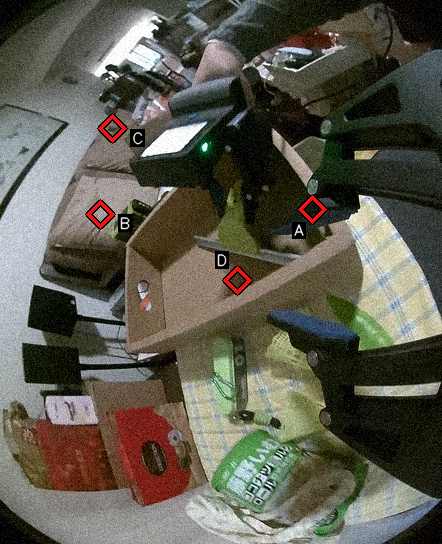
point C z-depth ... 1509 millimetres.
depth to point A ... 79 millimetres.
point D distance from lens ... 302 millimetres.
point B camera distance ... 976 millimetres.
